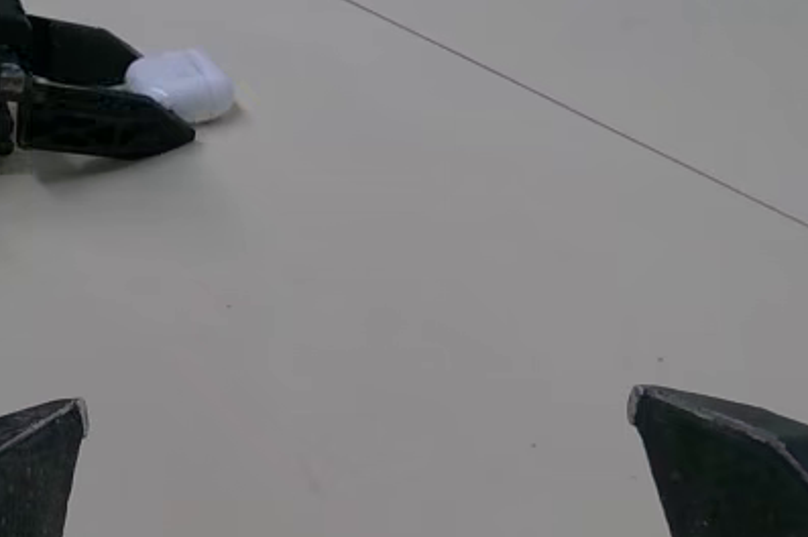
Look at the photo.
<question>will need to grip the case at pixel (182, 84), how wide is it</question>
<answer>around 5 centimeters</answer>
